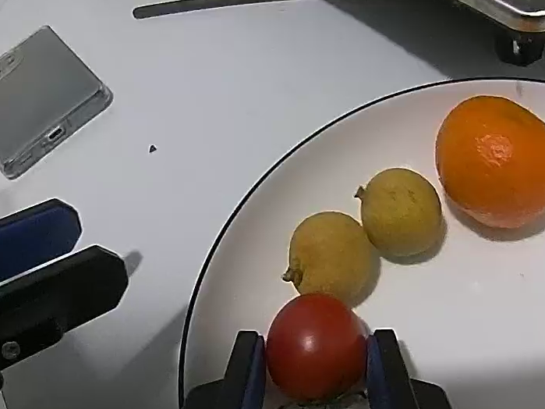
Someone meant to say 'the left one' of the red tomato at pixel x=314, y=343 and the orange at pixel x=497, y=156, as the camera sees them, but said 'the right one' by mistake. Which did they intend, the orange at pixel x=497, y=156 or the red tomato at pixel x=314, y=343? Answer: the red tomato
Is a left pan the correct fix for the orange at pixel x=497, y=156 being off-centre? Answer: no
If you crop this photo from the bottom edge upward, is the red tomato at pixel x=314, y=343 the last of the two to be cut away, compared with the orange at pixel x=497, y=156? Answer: no
